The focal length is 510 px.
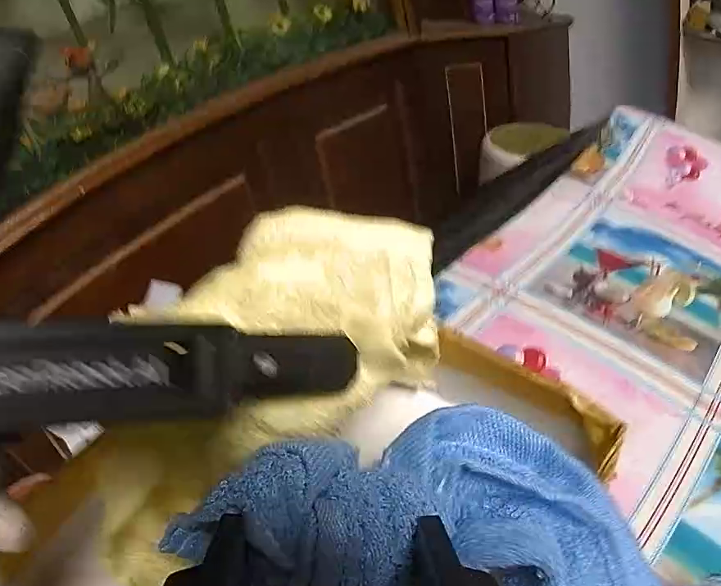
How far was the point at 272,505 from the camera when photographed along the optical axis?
0.376 feet

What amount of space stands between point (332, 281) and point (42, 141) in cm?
80.3

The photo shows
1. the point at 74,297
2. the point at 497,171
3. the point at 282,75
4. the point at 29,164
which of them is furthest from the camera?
the point at 497,171

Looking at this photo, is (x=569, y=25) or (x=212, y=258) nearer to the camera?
(x=212, y=258)

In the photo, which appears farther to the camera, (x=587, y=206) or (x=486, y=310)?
(x=587, y=206)

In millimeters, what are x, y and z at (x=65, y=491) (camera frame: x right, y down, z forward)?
(-136, 85, 190)

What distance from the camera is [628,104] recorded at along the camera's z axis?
1.367 m

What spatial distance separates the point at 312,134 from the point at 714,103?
3.598 ft

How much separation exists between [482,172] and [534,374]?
3.584 feet

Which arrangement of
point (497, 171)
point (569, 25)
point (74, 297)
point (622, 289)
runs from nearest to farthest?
point (622, 289)
point (74, 297)
point (497, 171)
point (569, 25)

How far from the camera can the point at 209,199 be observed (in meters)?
0.925

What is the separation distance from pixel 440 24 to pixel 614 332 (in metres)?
1.246

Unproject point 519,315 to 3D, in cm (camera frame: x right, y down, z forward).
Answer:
(9.3, 1.1, 28.5)

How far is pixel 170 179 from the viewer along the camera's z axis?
0.849 m

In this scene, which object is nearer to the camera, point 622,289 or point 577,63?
point 622,289

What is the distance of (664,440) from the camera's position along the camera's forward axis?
205 mm

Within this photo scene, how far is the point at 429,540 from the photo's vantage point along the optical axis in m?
0.100

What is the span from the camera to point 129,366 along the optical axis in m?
0.086

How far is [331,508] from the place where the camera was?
0.113m

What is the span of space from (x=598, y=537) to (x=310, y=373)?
0.100 m

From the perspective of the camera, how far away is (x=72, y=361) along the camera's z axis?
8.0cm

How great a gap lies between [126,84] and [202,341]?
0.883 metres

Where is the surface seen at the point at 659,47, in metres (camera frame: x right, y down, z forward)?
(0.871, -0.771, 1.176)
